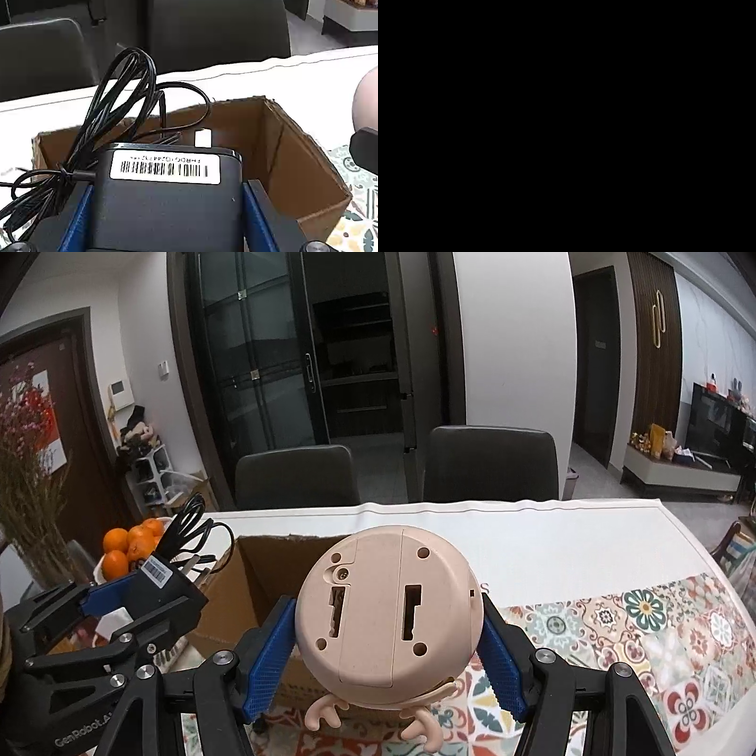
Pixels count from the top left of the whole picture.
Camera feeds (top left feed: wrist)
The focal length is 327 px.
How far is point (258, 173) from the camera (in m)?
0.363
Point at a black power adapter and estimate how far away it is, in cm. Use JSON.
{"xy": [168, 204], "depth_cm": 10.0}
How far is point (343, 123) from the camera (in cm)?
51.7
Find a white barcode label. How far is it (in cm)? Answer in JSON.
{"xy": [165, 168], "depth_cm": 10.7}
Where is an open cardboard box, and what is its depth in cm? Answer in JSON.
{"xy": [298, 164], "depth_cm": 28.6}
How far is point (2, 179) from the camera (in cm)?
42.7
